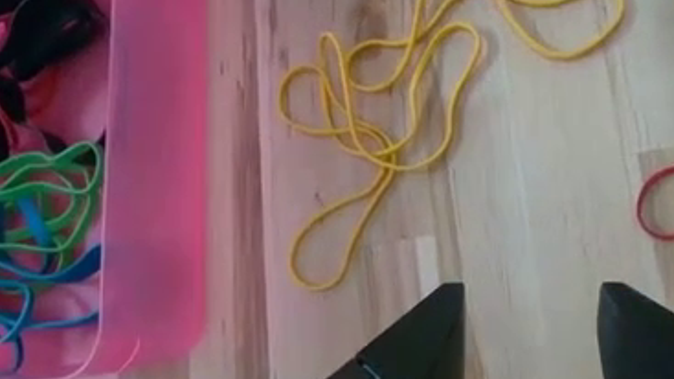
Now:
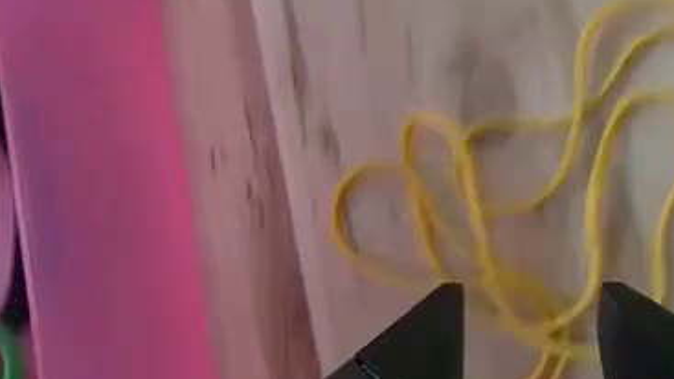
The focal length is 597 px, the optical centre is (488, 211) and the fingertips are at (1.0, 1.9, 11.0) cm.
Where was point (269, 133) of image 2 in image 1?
[253, 52]
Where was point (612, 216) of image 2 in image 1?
[429, 95]
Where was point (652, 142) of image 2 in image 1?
[454, 54]
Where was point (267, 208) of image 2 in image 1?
[246, 93]
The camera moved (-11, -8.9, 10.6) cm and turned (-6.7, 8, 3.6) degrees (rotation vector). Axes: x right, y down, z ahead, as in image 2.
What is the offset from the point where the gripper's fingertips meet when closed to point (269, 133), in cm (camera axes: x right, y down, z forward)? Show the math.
Match in image 1: (253, 52)
Lens distortion: small
Without the rotation = (253, 52) rotated by (6.7, -8, -3.6) degrees = (125, -20)
Disparity in y = -20 - 133 = -153 px
Pixels from centre = -20 - 211 = -231 px
Depth = (focal length × move down - pixels from centre × move ahead) / disparity = (597 × (-8.9) - (-231) × 10.6) / (-153) = (-5313.3 - (-2448.6)) / (-153) = -2864.7 / (-153) = 18.7 cm
Right of the camera = (x - centre x) × depth / focal length = (269 - 488) × 18.7 / 597 = -6.9 cm
Down from the camera = (y - centre y) × depth / focal length = (133 - 211) × 18.7 / 597 = -2.4 cm
From the fingertips = (right, down, depth) - fingertips = (-6.9, -2.4, 18.7) - (1.0, 1.9, 11.0) = (-7.9, -4.3, 7.7) cm
Between the fingers? no
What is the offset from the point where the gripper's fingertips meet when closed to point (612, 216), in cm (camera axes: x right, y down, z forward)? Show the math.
Match in image 1: (429, 95)
Lens distortion: small
Without the rotation = (429, 95) rotated by (6.7, -8, -3.6) degrees = (330, 23)
Disparity in x = 330 - 612 = -282 px
Pixels from centre = 330 - 488 = -158 px
Depth = (focal length × move right - pixels from centre × move ahead) / disparity = (597 × (-11) - (-158) × 10.6) / (-282) = (-6567 - (-1674.8)) / (-282) = -4892.2 / (-282) = 17.3 cm
Right of the camera = (x - centre x) × depth / focal length = (612 - 488) × 17.3 / 597 = 3.6 cm
Down from the camera = (y - centre y) × depth / focal length = (216 - 211) × 17.3 / 597 = 0.1 cm
From the fingertips = (right, down, depth) - fingertips = (3.6, 0.1, 17.3) - (1.0, 1.9, 11.0) = (2.6, -1.8, 6.3) cm
Between the fingers? no
